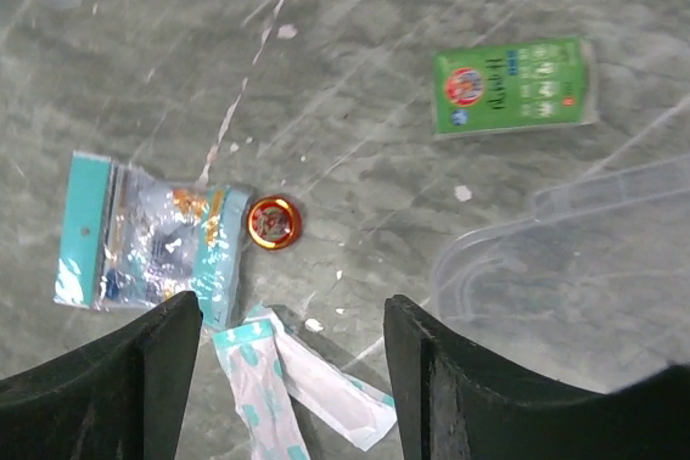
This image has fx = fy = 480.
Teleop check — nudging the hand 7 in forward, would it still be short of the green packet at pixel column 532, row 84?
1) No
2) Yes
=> 1) No
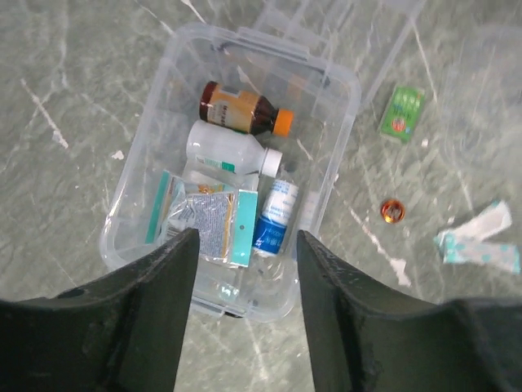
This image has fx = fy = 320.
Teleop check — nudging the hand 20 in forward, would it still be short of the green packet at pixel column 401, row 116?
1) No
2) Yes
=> 1) No
